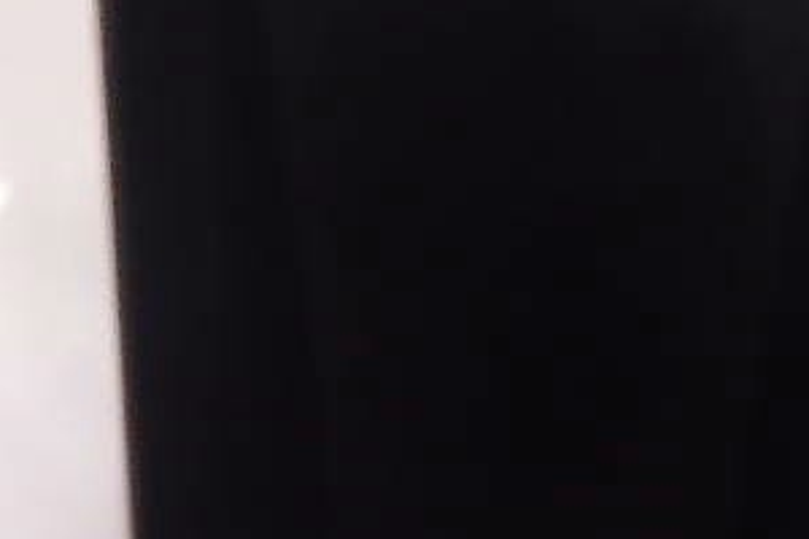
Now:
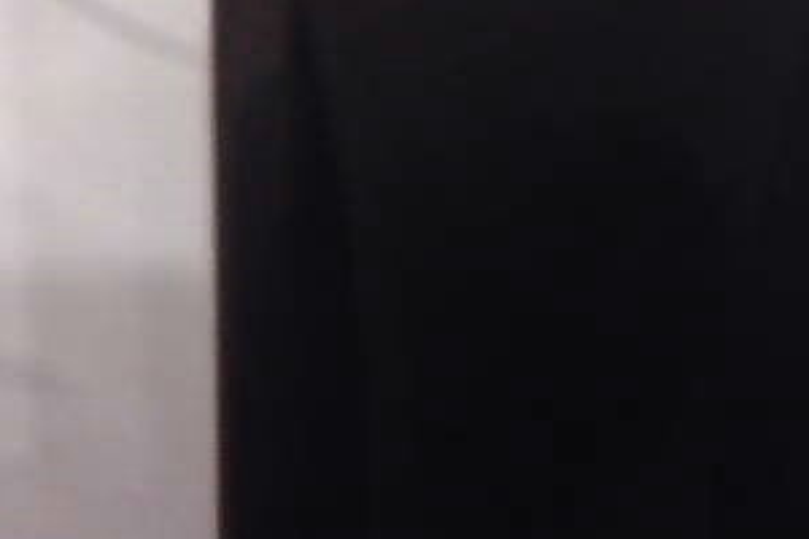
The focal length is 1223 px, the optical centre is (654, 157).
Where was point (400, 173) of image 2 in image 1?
moved
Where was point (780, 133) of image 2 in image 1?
moved
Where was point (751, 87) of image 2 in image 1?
moved
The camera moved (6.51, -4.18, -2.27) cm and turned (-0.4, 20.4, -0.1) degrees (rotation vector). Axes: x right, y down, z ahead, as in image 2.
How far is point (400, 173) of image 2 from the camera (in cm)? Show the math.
Match in image 1: it moved, so can't triangulate
Depth ~ 9.0 cm
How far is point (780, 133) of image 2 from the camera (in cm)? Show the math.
Match in image 1: it moved, so can't triangulate
Depth ~ 9.0 cm
